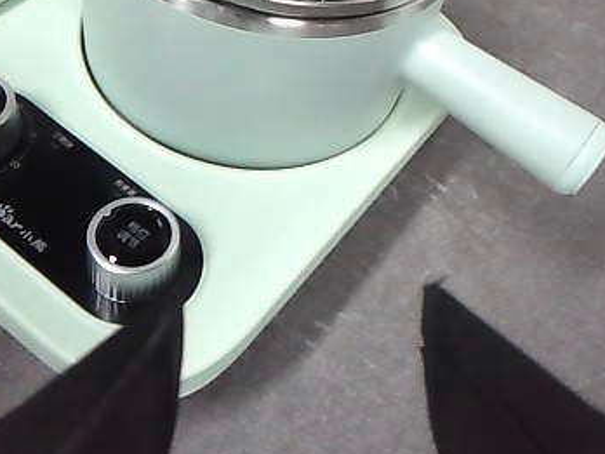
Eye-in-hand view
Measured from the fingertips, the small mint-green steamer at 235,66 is 169 mm away.
